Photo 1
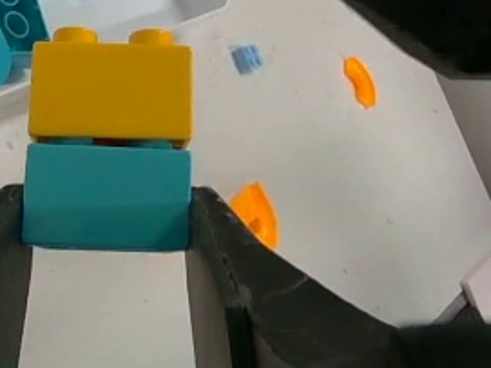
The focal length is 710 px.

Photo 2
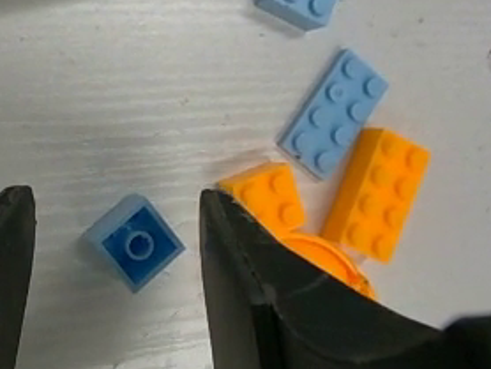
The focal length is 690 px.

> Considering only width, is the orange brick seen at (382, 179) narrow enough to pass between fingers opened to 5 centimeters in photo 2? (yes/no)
Yes
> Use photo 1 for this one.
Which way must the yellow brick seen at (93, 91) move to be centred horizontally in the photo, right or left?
Right
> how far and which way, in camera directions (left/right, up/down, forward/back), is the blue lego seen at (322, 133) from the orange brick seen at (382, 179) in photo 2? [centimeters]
1.5 centimeters left, 1.2 centimeters up, 0.1 centimeters forward
